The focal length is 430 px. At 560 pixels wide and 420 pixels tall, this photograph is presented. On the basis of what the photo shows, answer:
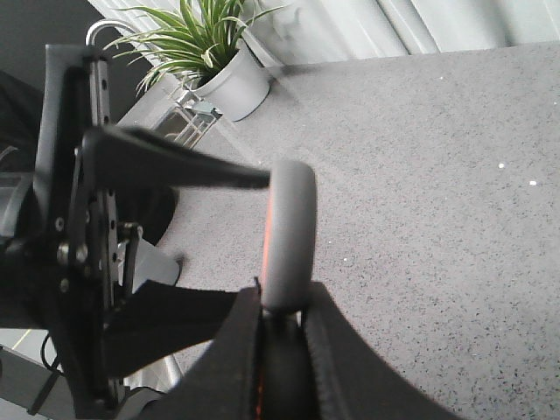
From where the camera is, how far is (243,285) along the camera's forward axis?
2.154 feet

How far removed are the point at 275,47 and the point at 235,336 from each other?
43.78 inches

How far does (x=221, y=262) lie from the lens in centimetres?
74.4

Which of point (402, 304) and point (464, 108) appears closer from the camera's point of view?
point (402, 304)

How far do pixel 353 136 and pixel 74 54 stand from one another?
0.591 metres

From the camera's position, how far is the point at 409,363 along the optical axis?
40.1 cm

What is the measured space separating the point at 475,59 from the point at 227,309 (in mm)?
605

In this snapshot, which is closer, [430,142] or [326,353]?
[326,353]

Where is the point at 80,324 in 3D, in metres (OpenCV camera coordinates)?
(-0.088, 0.053, 0.186)

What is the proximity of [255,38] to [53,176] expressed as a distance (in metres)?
1.053

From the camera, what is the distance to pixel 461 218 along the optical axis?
0.471 metres

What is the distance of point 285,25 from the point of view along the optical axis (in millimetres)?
985

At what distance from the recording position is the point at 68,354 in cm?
18.8

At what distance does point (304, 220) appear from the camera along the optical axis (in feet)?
0.312

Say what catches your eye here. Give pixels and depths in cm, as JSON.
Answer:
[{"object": "grey scissor handle", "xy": [289, 231], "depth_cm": 9.4}, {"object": "potted plant", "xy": [214, 48], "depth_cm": 100.8}]

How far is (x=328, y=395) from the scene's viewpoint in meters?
0.069

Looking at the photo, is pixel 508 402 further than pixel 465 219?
No

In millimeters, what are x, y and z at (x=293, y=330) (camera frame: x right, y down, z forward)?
(2, 29, 97)
